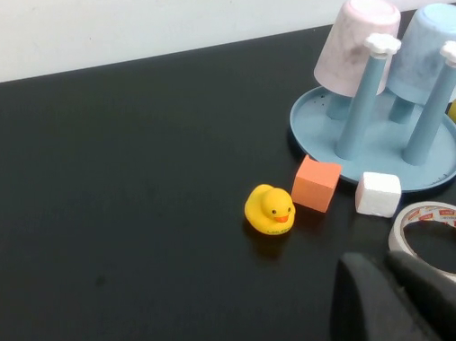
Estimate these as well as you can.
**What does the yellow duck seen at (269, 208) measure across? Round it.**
5 centimetres

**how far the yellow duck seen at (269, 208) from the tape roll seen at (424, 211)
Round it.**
17 centimetres

